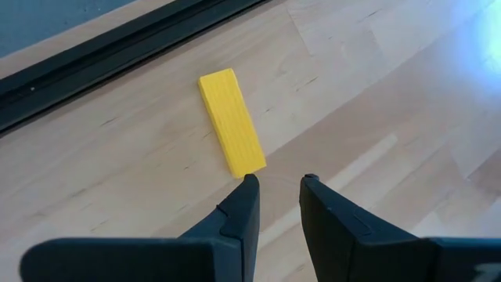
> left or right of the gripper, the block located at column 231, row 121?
Left
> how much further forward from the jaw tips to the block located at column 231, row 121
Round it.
0.07 m
